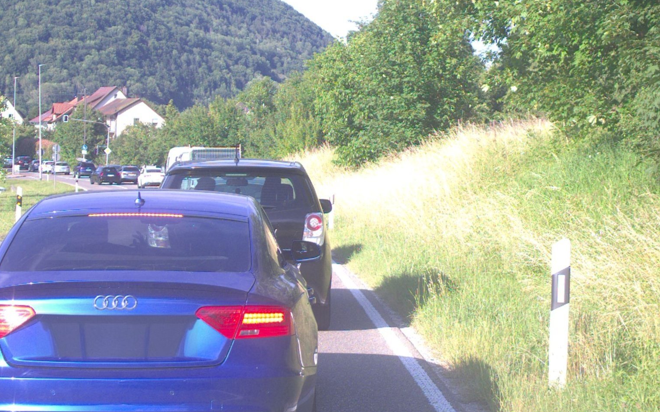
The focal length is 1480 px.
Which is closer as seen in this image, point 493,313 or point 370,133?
point 493,313

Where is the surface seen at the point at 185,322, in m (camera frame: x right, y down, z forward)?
(-0.63, 0.51, 6.47)

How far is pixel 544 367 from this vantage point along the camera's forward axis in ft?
35.4

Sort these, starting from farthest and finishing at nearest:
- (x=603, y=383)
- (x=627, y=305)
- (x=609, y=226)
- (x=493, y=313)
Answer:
1. (x=609, y=226)
2. (x=493, y=313)
3. (x=627, y=305)
4. (x=603, y=383)

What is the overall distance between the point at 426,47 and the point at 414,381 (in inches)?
1841

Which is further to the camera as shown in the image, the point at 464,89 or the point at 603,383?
the point at 464,89

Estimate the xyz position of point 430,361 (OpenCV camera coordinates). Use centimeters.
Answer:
(81, 125, 1198)

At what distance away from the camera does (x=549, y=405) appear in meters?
9.10

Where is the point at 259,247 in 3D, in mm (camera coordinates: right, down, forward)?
(-318, 188, 6707)

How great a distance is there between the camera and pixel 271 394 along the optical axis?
650 cm

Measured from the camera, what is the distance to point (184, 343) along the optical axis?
6398 mm

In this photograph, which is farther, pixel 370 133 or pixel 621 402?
pixel 370 133

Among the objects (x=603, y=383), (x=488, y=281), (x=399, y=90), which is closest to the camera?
(x=603, y=383)

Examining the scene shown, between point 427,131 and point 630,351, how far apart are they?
46970 millimetres

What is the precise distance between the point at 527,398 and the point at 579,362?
1.12 m

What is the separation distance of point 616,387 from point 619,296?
354cm

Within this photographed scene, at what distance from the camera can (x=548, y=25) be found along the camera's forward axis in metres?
26.3

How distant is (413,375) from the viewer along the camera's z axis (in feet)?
36.3

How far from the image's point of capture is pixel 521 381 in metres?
9.54

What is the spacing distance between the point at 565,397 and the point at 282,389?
3.03 meters

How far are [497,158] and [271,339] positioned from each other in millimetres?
36122

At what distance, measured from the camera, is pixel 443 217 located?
2922cm

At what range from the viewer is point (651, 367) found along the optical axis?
34.2 ft
